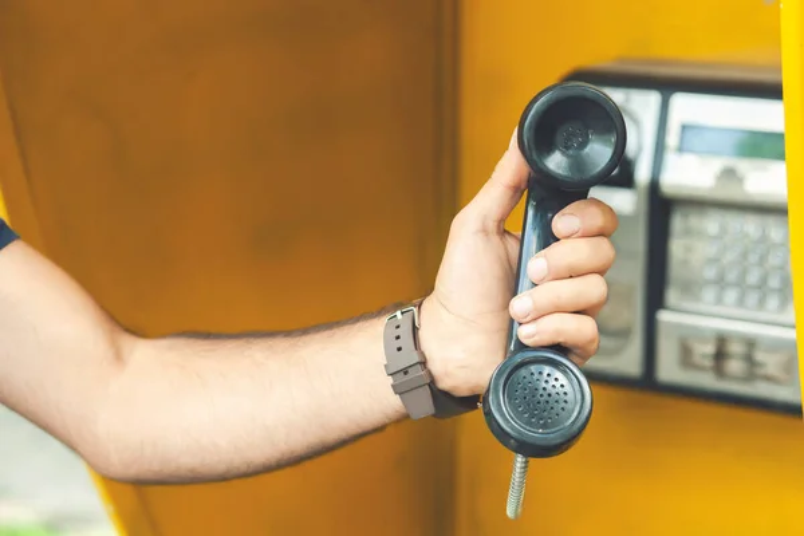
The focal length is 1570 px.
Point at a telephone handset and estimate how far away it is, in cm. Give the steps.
Pixel: (555, 182)
Edge pixels: (515, 516), (575, 82)
Size in the image = sqrt((575 - 515)**2 + (516 - 82)**2) = 438 px
True size ~ 23.9 cm
Distance from the camera = focal length * true size / size in the image = 1570 * 23.9 / 438 = 85.7 cm
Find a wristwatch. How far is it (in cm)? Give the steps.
Pixel: (417, 370)
Edge pixels: (389, 316), (441, 417)
Size in the image = sqrt((441 - 389)**2 + (417 - 316)**2) = 114 px
True size ~ 7.2 cm
Distance from the camera = focal length * true size / size in the image = 1570 * 7.2 / 114 = 99.2 cm
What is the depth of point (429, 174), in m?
1.344
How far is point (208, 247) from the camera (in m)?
1.117
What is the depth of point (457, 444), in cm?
143.3
